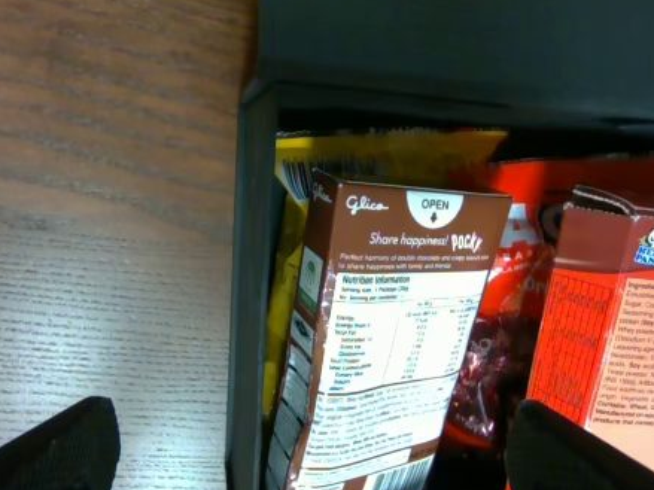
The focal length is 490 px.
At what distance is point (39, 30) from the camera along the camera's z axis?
0.609 feet

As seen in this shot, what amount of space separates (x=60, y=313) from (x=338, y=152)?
0.142 m

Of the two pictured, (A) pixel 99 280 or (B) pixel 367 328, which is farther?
(A) pixel 99 280

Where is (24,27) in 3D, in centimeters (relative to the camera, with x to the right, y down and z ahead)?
(-11.8, -8.5, 18.4)

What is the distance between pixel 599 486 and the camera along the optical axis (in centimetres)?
6.7

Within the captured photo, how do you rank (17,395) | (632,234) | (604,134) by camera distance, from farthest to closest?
(17,395) > (604,134) > (632,234)

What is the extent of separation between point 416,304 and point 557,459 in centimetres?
10.1

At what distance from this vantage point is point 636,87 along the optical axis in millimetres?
174

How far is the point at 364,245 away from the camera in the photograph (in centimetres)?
16.1

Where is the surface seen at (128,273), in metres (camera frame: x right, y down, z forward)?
(-0.089, 0.013, 0.214)

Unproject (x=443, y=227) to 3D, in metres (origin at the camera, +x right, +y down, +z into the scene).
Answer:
(0.041, -0.006, 0.172)

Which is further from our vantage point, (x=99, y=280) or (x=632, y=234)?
(x=99, y=280)

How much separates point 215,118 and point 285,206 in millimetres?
57

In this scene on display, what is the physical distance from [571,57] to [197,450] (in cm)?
23.7

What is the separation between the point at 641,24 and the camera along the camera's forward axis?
7.18 inches

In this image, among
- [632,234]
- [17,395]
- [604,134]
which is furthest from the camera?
[17,395]

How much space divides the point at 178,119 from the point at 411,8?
0.105m

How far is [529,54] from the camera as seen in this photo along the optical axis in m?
0.165

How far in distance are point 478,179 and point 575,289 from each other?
63 millimetres

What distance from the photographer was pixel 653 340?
17.6 centimetres

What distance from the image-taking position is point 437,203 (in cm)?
16.8

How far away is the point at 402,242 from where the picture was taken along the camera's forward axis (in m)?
0.167

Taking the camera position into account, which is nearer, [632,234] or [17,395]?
[632,234]
